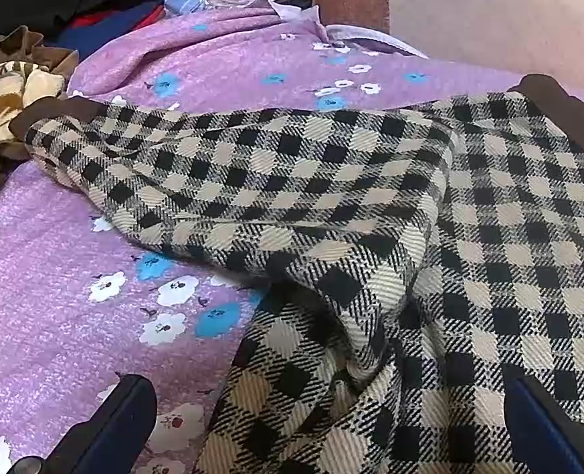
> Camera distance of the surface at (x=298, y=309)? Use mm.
about 181 millimetres
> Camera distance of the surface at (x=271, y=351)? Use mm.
about 167 millimetres
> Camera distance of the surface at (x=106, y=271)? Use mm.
about 222 millimetres
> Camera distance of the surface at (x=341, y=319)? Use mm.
about 136 millimetres
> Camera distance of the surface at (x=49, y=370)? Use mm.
about 178 millimetres
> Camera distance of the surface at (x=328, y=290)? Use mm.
about 141 millimetres
